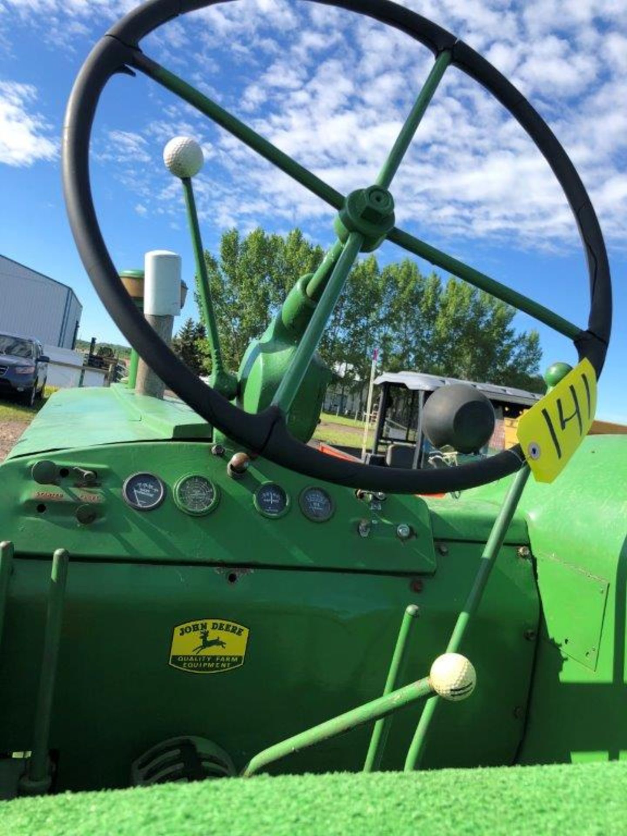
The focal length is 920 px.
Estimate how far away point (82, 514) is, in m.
0.81
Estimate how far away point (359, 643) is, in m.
0.89
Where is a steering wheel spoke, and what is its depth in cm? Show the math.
Pixel: (483, 282)
Endpoints: (389, 232), (578, 334)
Size in the image = √((578 − 389)² + (334 − 232)²) = 215 px
Actual size ≈ 19.5 cm
Distance from the camera = focal length × actual size ÷ size in the image = 920 × 19.5 ÷ 215 = 83.4 cm
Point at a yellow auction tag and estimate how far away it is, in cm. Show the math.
Pixel: (558, 422)
Endpoints: (533, 472), (590, 363)
Size in the image = √((590 − 533)² + (472 − 363)²) = 123 px
Actual size ≈ 10.5 cm
Distance from the camera = focal length × actual size ÷ size in the image = 920 × 10.5 ÷ 123 = 78.5 cm
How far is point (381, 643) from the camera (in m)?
0.89
